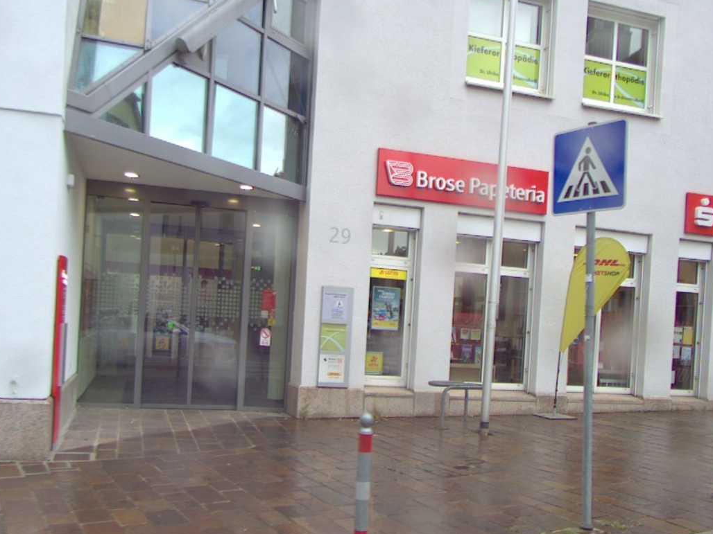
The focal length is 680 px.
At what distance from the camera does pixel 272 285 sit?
10.1 m

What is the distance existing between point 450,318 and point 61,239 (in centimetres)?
646

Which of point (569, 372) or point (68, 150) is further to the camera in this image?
point (569, 372)

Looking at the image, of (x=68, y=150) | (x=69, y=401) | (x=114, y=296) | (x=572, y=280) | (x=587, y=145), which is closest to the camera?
(x=587, y=145)

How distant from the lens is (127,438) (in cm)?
919

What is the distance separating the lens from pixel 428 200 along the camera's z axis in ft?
34.2

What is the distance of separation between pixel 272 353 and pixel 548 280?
4.57m

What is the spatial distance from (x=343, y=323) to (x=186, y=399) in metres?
2.53

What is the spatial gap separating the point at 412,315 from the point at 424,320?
0.64 ft

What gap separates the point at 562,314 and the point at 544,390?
48.3 inches

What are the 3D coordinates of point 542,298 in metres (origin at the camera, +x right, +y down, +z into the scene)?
(2.94, 0.50, 11.18)

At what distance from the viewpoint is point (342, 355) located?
385 inches

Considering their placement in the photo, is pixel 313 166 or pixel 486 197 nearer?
pixel 313 166

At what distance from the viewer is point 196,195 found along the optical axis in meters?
9.70

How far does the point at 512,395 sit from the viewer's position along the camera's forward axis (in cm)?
1083

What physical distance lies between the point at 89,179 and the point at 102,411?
3115 millimetres

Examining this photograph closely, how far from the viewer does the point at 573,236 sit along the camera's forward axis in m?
11.5

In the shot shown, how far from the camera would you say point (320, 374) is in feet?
31.7

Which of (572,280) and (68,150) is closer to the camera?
(68,150)

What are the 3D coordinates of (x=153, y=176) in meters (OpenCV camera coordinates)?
(-2.85, -1.22, 9.49)

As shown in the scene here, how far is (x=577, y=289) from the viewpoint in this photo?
10.7m

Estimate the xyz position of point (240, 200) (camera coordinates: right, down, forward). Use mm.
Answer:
(-1714, -932, 10010)

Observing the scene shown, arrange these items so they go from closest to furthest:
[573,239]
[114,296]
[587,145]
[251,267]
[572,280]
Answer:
[587,145]
[114,296]
[251,267]
[572,280]
[573,239]
